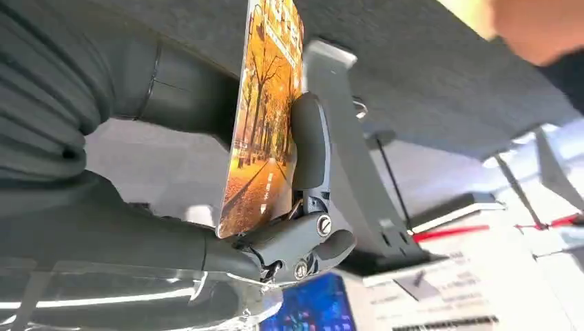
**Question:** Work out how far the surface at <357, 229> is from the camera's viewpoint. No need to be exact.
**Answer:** 108 centimetres.

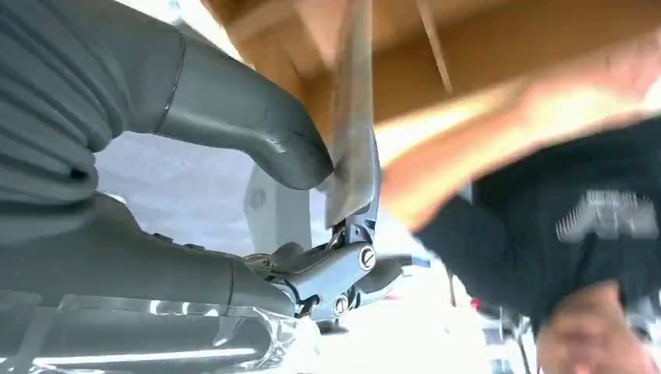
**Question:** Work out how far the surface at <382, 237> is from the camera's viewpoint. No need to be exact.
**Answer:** 406 centimetres.

